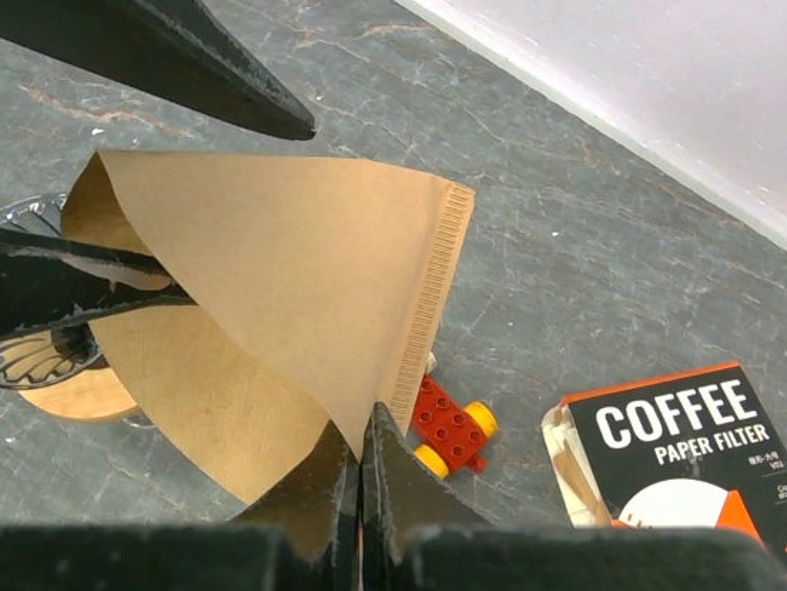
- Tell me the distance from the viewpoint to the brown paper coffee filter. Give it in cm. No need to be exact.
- It's 12 cm away.
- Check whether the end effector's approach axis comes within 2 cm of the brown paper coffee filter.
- no
